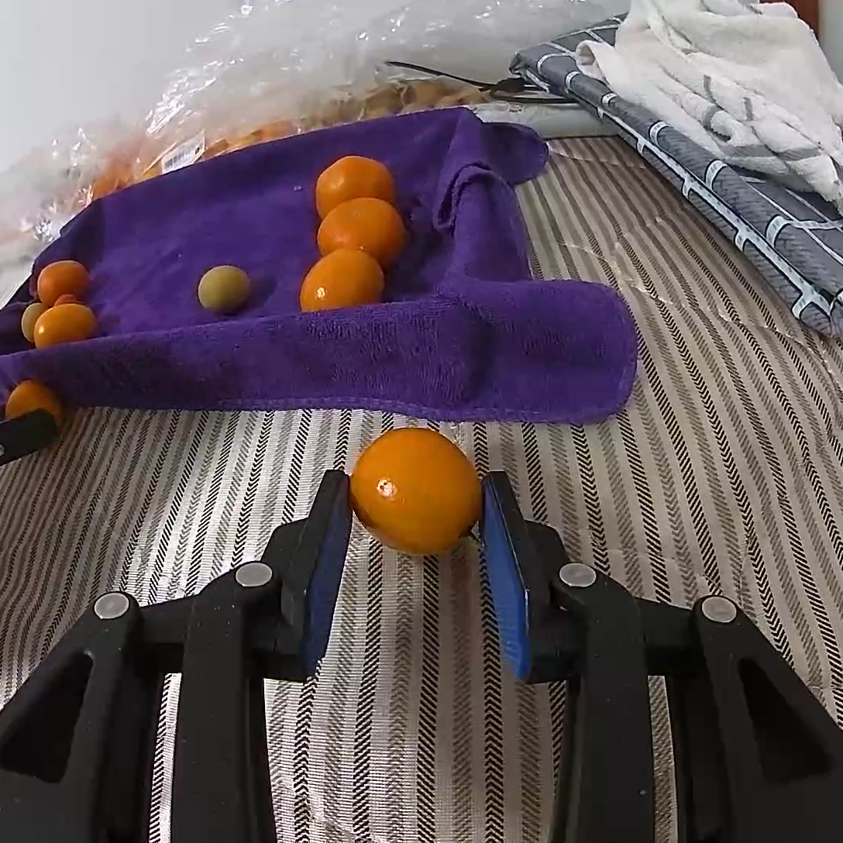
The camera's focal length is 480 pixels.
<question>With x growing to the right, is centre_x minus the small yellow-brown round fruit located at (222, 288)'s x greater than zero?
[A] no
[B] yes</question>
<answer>[B]</answer>
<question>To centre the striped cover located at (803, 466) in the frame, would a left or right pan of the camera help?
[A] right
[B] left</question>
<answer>[A]</answer>
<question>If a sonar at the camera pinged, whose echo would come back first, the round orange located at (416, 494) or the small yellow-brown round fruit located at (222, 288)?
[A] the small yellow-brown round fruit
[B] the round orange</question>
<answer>[B]</answer>
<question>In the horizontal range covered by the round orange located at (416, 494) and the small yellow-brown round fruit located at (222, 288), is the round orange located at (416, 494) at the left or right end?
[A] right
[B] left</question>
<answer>[A]</answer>
